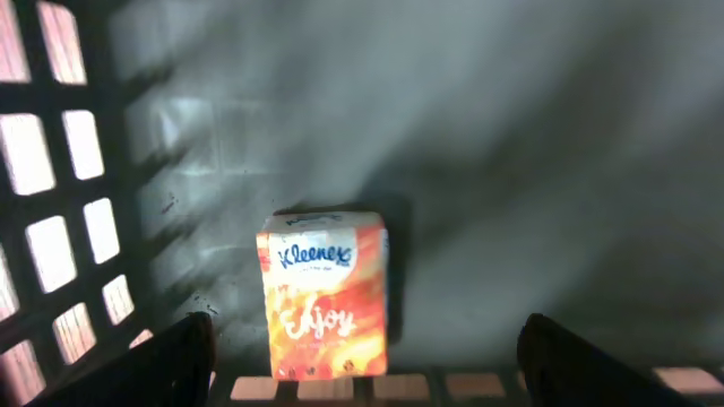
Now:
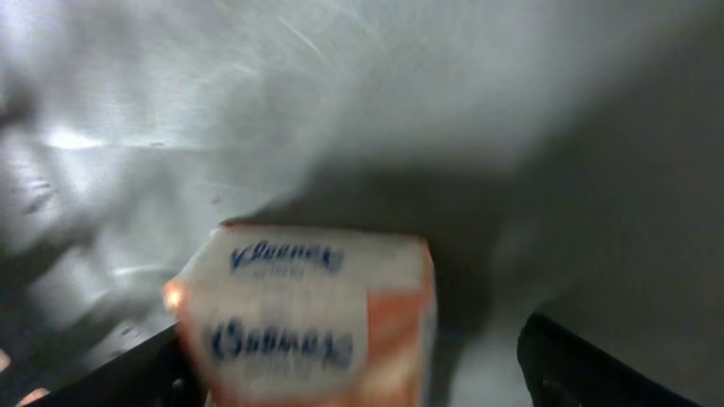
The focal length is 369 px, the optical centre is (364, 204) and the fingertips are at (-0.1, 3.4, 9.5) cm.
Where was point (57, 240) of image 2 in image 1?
[172, 230]
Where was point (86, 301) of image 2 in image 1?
[179, 273]
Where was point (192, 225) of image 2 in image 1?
[256, 216]
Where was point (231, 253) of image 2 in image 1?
[285, 221]
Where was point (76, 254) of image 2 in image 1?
[179, 242]
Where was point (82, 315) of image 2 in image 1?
[174, 284]
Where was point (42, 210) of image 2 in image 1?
[169, 212]
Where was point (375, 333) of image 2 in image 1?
[358, 246]
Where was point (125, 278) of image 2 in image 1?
[207, 255]
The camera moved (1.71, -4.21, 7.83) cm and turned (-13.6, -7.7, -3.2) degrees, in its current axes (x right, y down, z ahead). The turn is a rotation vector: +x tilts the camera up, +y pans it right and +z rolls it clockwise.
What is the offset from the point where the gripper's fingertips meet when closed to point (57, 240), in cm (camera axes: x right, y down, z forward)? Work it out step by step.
Same point in image 1: (172, 230)
Lens distortion: small
Without the rotation = (172, 230) rotated by (13.6, 7.7, 3.2) degrees = (230, 134)
Disparity in x = 230 - 57 = 173 px
Pixels from centre = 230 - 364 = -134 px
Depth = (focal length * move right - pixels from centre * move ahead) / disparity = (369 * 1.71 - (-134) * 7.83) / 173 = (630.99 - (-1049.22)) / 173 = 1680.21 / 173 = 9.7 cm
Right of the camera = (x - centre x) * depth / focal length = (57 - 364) * 9.7 / 369 = -8.1 cm
Down from the camera = (y - centre y) * depth / focal length = (240 - 204) * 9.7 / 369 = 0.9 cm
Offset = (right, down, depth) - fingertips = (-8.1, 0.9, 9.7) - (-0.1, 3.4, 9.5) = (-8.0, -2.5, 0.2) cm
Between the fingers? no
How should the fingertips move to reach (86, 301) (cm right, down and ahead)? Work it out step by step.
Same point in image 1: (179, 273)
Lens distortion: small
Without the rotation = (179, 273) rotated by (13.6, 7.7, 3.2) degrees = (238, 175)
Disparity in x = 238 - 86 = 152 px
Pixels from centre = 238 - 364 = -126 px
Depth = (focal length * move right - pixels from centre * move ahead) / disparity = (369 * 1.71 - (-126) * 7.83) / 152 = (630.99 - (-986.58)) / 152 = 1617.57 / 152 = 10.6 cm
Right of the camera ≈ -8.1 cm
Down from the camera ≈ 2.9 cm
Offset = (right, down, depth) - fingertips = (-8.1, 2.9, 10.6) - (-0.1, 3.4, 9.5) = (-8.0, -0.5, 1.1) cm
Between the fingers? no
